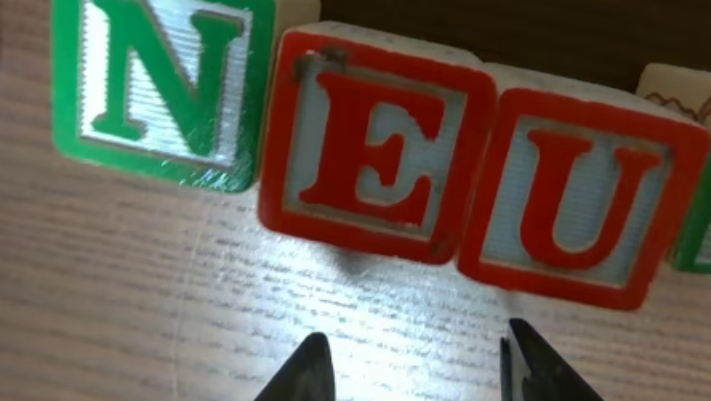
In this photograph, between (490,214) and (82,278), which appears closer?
(490,214)

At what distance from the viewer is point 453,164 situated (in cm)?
7.0

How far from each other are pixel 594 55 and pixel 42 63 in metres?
0.11

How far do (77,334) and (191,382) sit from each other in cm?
2.9

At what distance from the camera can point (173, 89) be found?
0.237 ft

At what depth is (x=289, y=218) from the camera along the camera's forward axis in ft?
0.24

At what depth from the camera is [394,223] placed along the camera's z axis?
73mm

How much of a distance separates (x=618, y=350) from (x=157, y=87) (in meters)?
0.11

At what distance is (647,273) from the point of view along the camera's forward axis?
7.4 cm

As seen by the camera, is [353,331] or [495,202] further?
[353,331]

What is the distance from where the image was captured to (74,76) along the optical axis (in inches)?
2.86

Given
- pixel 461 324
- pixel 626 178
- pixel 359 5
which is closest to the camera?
pixel 626 178

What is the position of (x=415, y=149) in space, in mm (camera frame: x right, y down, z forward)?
(8, -7, 70)

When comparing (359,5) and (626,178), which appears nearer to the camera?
(626,178)

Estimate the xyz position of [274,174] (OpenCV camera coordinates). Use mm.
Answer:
(-11, -4, 73)

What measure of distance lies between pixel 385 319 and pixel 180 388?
0.05 m

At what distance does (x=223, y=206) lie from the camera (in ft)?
0.37

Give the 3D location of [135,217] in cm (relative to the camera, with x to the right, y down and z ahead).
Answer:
(-4.7, 0.4, 11.7)

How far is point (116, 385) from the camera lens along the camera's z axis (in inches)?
5.26

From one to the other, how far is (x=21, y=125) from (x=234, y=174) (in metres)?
0.07

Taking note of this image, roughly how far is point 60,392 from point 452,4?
0.13m

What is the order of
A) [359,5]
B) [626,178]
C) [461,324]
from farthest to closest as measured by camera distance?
[461,324], [359,5], [626,178]

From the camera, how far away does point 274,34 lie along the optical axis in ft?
0.23
